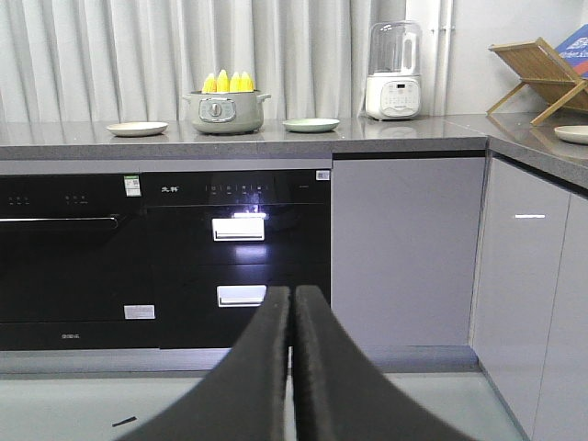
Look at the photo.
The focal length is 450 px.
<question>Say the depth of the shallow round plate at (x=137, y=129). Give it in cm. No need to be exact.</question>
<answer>148 cm</answer>
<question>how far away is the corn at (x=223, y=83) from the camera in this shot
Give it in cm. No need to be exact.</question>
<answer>160 cm</answer>
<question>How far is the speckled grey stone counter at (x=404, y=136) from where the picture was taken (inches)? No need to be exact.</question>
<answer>54 in</answer>
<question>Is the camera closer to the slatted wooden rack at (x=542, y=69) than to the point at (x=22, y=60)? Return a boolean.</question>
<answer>True</answer>
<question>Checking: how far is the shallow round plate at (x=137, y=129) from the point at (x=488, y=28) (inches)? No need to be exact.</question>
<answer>56 in</answer>
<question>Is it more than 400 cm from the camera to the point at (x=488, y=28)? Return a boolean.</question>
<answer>False</answer>
